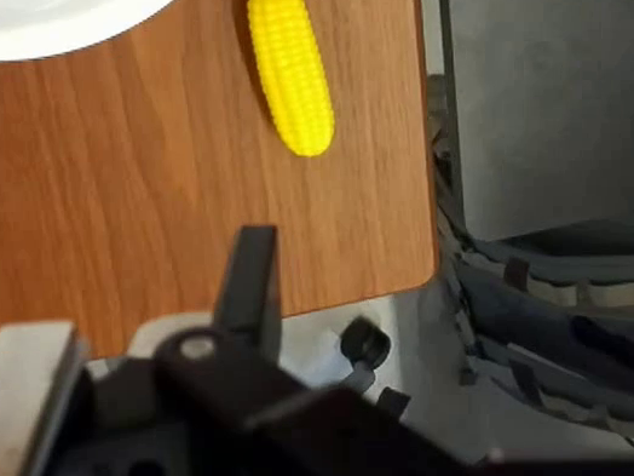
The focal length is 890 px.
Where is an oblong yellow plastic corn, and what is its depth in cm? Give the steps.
Location: (290, 70)
Edge pixels: (258, 72), (320, 56)
Apparent size = sqrt((320 - 258)**2 + (72 - 56)**2) = 64 px
True size ~ 3.0 cm
Depth = focal length * true size / apparent size = 890 * 3.0 / 64 = 41.7 cm
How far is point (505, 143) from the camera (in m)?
0.53
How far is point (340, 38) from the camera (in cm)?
43.7
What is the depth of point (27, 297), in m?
0.44
